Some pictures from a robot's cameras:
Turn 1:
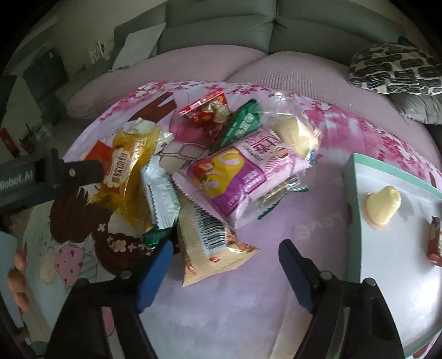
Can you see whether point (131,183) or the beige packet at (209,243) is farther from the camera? point (131,183)
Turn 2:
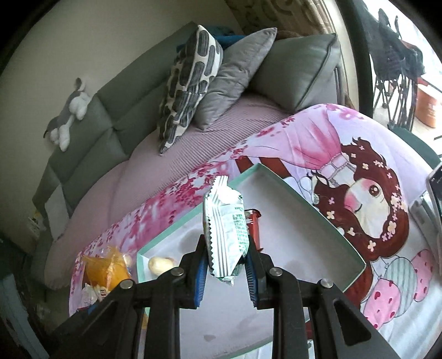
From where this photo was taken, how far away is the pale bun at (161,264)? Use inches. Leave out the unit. 9.9
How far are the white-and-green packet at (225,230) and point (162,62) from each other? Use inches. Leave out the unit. 40.4
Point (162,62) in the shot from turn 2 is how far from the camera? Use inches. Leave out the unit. 27.4
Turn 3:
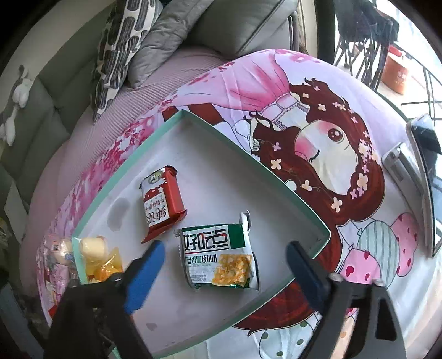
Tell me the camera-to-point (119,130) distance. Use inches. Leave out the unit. 12.4
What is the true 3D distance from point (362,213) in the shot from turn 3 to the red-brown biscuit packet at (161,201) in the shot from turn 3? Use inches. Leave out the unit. 8.1
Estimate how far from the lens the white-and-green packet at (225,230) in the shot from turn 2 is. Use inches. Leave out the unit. 4.0
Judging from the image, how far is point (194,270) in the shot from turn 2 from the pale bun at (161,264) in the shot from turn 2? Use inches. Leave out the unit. 8.2
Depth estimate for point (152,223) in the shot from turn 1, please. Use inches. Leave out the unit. 4.2
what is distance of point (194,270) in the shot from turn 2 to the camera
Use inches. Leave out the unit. 3.1
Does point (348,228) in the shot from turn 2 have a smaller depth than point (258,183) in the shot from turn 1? No
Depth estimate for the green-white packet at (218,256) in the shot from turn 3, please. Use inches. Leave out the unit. 5.2
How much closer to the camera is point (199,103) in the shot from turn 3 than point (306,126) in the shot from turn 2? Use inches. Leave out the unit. 3.0
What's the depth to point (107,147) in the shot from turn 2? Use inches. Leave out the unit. 33.9
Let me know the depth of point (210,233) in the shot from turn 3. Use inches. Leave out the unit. 5.5
